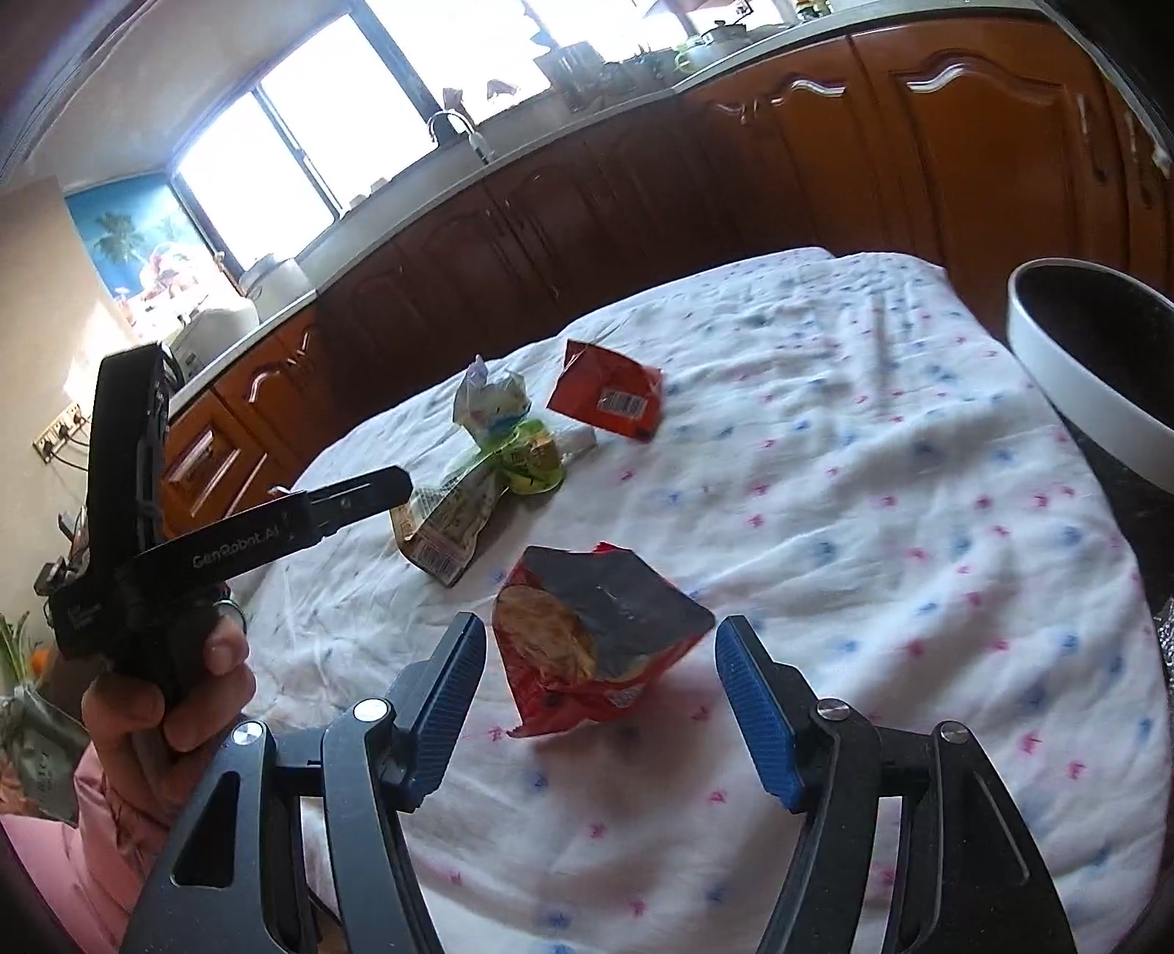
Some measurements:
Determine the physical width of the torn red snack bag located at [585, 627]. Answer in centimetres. 6.9 cm
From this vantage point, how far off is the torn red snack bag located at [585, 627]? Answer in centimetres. 12.8 cm
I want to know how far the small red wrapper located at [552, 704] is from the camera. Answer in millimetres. 140 mm
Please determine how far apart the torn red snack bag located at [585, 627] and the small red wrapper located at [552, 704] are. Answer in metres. 0.035 m
